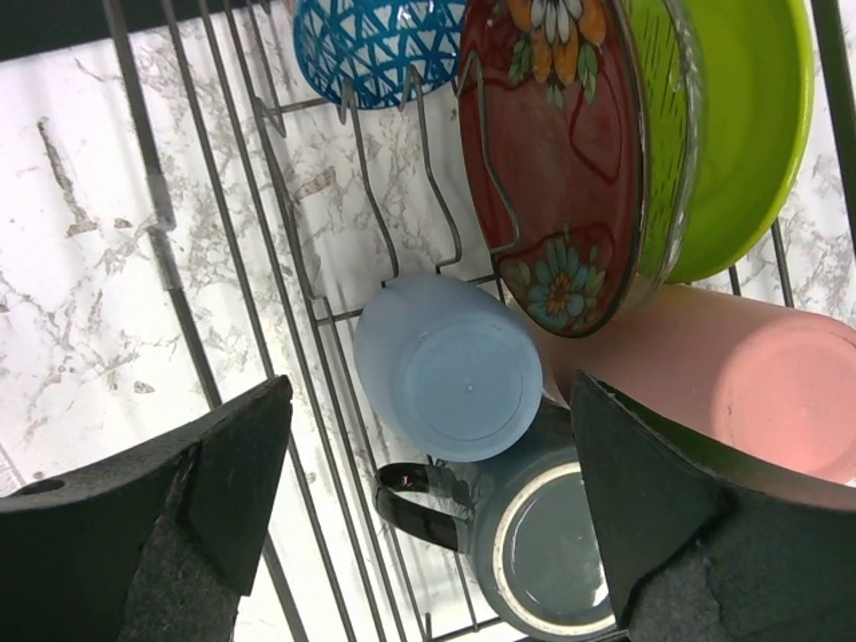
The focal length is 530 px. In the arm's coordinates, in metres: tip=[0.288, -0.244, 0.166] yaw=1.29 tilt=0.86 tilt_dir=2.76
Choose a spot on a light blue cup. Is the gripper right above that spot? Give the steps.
Light blue cup: at (447, 361)
Spot straight below the gripper: (422, 377)
Gap right in the picture ~ 0.008 m
Gap up in the picture ~ 0.005 m
Picture right, in the arm's axes = (cos(yaw), sin(yaw)) = (cos(1.29), sin(1.29)) = (0.277, 0.961)
Picture up, in the arm's axes = (-sin(yaw), cos(yaw)) = (-0.961, 0.277)
Move = gap right * picture right + gap up * picture up = 0.008 * (0.277, 0.961) + 0.005 * (-0.961, 0.277) = (-0.003, 0.009) m
Target = tip + move = (0.288, -0.244) + (-0.003, 0.009) = (0.285, -0.235) m
Distance to move = sqrt((-0.003)**2 + 0.009**2) = 0.009 m
Lined up (within 0.02 m)? 0.009 < 0.02, so yes
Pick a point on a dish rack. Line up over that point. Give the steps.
Dish rack: at (391, 598)
Spot straight below the gripper: (422, 377)
Gap right in the picture ~ -0.010 m
Gap up in the picture ~ -0.151 m
Picture right, in the arm's axes = (cos(yaw), sin(yaw)) = (cos(1.29), sin(1.29)) = (0.277, 0.961)
Picture up, in the arm's axes = (-sin(yaw), cos(yaw)) = (-0.961, 0.277)
Move = gap right * picture right + gap up * picture up = -0.010 * (0.277, 0.961) + (-0.151) * (-0.961, 0.277) = (0.142, -0.051) m
Target = tip + move = (0.288, -0.244) + (0.142, -0.051) = (0.430, -0.295) m
Distance to move = sqrt(0.142**2 + (-0.051)**2) = 0.151 m
Lined up before the move (within 0.02 m)? 0.151 >= 0.02, so no
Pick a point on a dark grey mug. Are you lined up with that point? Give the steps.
Dark grey mug: at (518, 518)
Spot straight below the gripper: (422, 377)
Gap right in the picture ~ 0.038 m
Gap up in the picture ~ -0.058 m
Picture right, in the arm's axes = (cos(yaw), sin(yaw)) = (cos(1.29), sin(1.29)) = (0.277, 0.961)
Picture up, in the arm's axes = (-sin(yaw), cos(yaw)) = (-0.961, 0.277)
Move = gap right * picture right + gap up * picture up = 0.038 * (0.277, 0.961) + (-0.058) * (-0.961, 0.277) = (0.066, 0.020) m
Target = tip + move = (0.288, -0.244) + (0.066, 0.020) = (0.354, -0.224) m
Distance to move = sqrt(0.066**2 + 0.020**2) = 0.069 m
Lined up (within 0.02 m)? 0.069 >= 0.02, so no
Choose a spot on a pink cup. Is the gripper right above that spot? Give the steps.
Pink cup: at (756, 375)
Spot straight below the gripper: (422, 377)
Gap right in the picture ~ 0.101 m
Gap up in the picture ~ 0.001 m
Picture right, in the arm's axes = (cos(yaw), sin(yaw)) = (cos(1.29), sin(1.29)) = (0.277, 0.961)
Picture up, in the arm's axes = (-sin(yaw), cos(yaw)) = (-0.961, 0.277)
Move = gap right * picture right + gap up * picture up = 0.101 * (0.277, 0.961) + 0.001 * (-0.961, 0.277) = (0.027, 0.097) m
Target = tip + move = (0.288, -0.244) + (0.027, 0.097) = (0.315, -0.147) m
Distance to move = sqrt(0.027**2 + 0.097**2) = 0.101 m
Lined up (within 0.02 m)? 0.101 >= 0.02, so no
